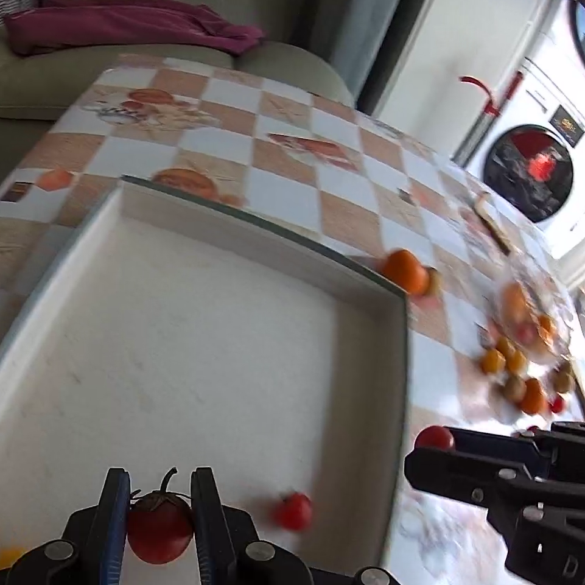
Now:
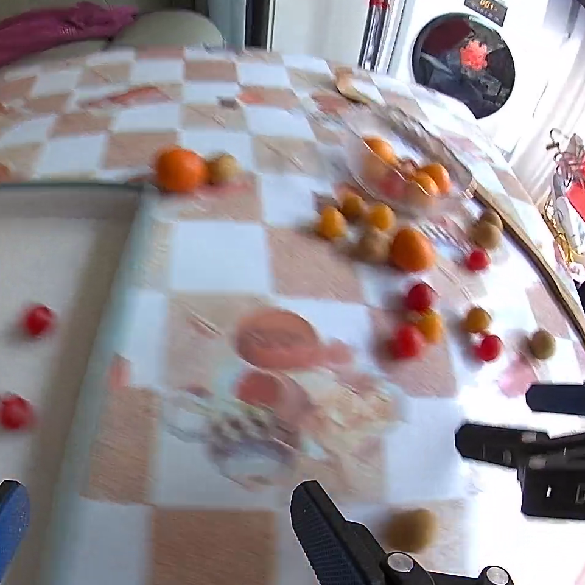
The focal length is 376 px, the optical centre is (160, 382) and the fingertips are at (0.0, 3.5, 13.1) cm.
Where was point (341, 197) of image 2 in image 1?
[492, 333]
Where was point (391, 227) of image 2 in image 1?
[524, 372]
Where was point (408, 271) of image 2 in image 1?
[527, 412]
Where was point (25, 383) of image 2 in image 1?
[287, 470]
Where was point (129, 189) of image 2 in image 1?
[371, 278]
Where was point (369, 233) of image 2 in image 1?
[513, 375]
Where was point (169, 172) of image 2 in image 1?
[405, 273]
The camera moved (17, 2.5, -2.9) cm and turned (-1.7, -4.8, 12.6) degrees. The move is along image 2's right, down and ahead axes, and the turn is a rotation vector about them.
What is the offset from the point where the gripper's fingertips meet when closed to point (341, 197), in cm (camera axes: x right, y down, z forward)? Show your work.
Same point in image 1: (492, 333)
Lens distortion: too large to triangulate
Depth ≈ 23.4 cm
Right of the camera ≈ 13.6 cm
Down from the camera ≈ -13.9 cm
Offset = (right, down, depth) - fingertips = (13.6, -13.9, 23.4) - (0.0, 3.5, 13.1) = (13.6, -17.4, 10.3) cm
Between the fingers? no
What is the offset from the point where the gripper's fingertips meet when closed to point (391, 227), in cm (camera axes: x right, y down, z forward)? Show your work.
Same point in image 1: (524, 372)
Lens distortion: too large to triangulate
Depth ≈ 22.7 cm
Right of the camera ≈ 17.4 cm
Down from the camera ≈ -11.7 cm
Offset = (right, down, depth) - fingertips = (17.4, -11.7, 22.7) - (0.0, 3.5, 13.1) = (17.4, -15.2, 9.6) cm
Between the fingers? no
